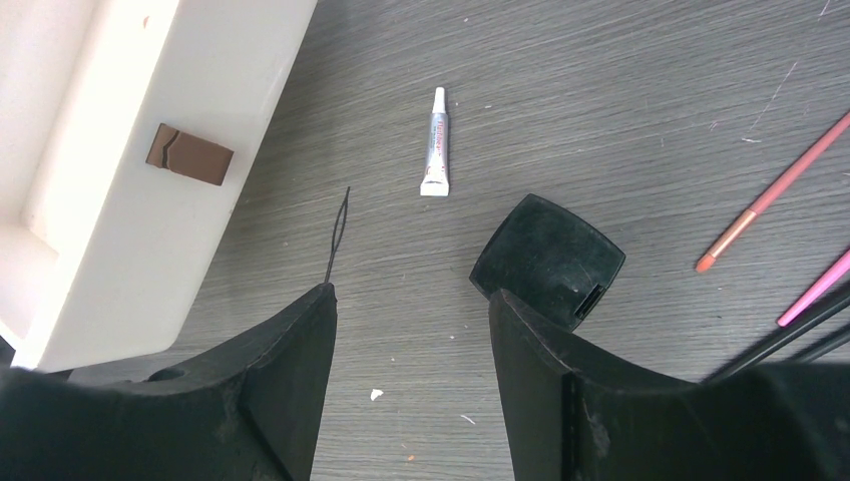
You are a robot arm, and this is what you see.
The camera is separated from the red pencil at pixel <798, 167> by 20.9 centimetres.
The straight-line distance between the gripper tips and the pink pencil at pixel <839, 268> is 20.7 centimetres.
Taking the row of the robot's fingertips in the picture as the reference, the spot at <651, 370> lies below it.
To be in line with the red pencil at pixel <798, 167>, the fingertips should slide 18.8 centimetres to the right.
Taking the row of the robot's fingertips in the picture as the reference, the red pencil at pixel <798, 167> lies above it.
